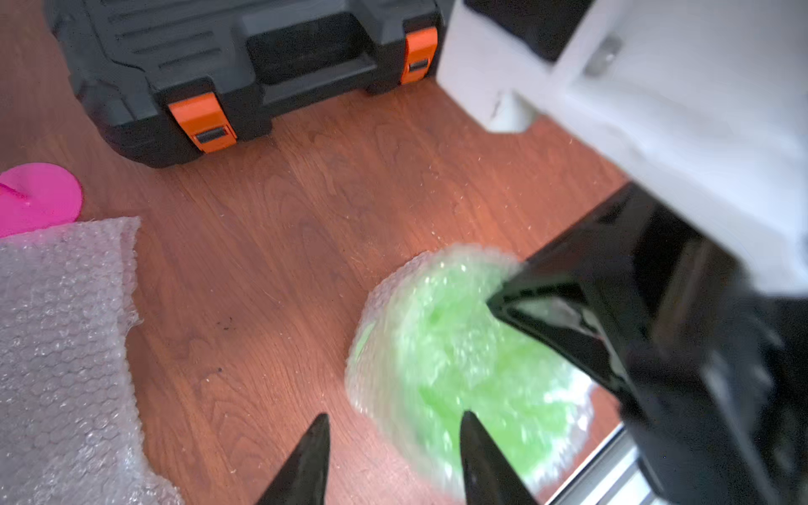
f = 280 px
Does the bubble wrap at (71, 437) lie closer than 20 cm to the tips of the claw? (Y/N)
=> N
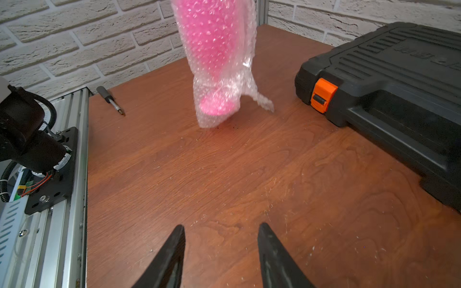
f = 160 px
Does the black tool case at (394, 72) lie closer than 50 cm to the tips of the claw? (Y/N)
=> Y
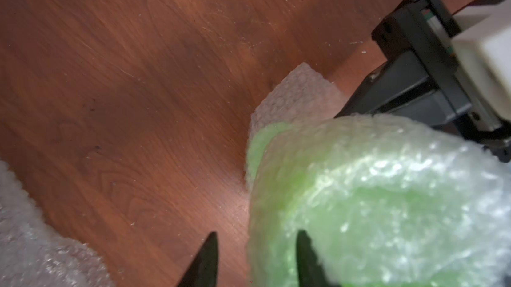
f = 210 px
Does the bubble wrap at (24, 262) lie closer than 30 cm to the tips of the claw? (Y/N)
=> Y
